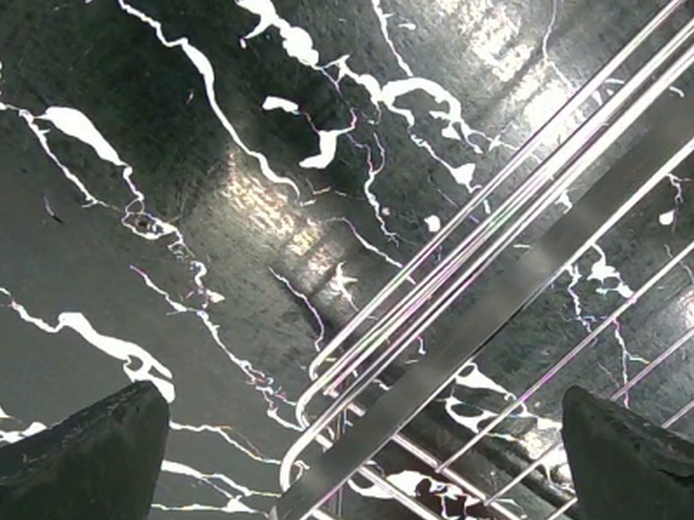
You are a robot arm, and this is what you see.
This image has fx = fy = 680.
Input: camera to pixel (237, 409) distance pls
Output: Around 27.1 cm.
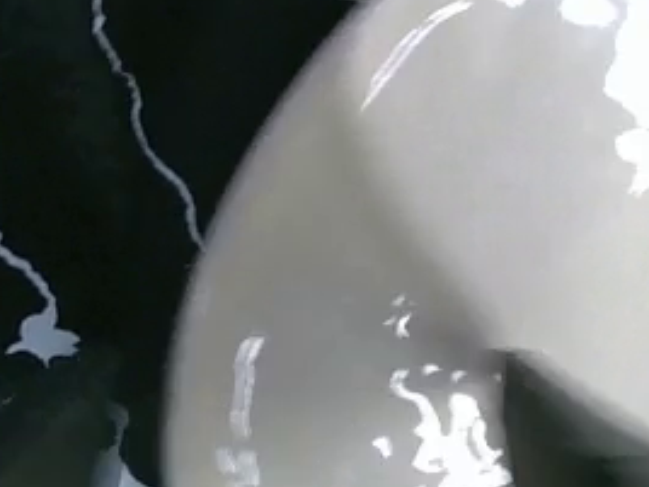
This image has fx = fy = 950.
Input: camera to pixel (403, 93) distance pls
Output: Around 13.6 cm.
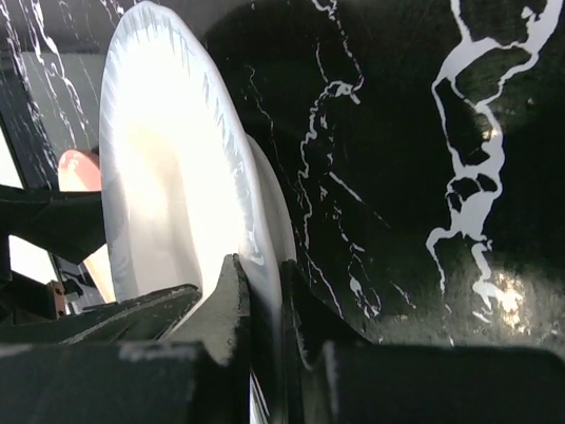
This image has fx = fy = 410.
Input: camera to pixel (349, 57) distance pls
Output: Around 13.8 cm.
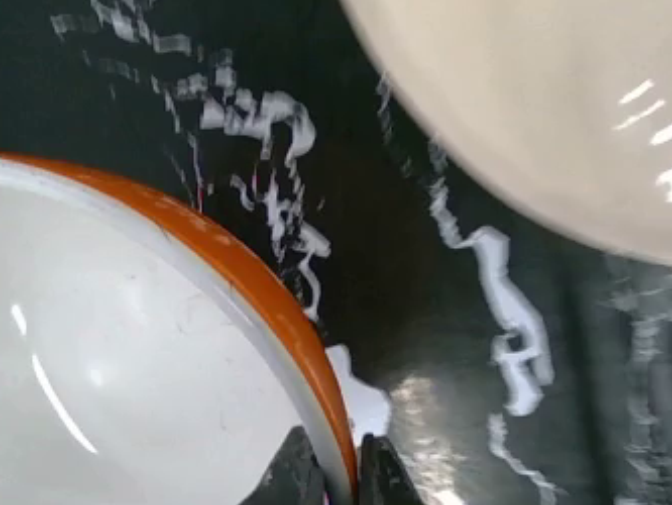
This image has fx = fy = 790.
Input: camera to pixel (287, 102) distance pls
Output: Around 21.3 cm.
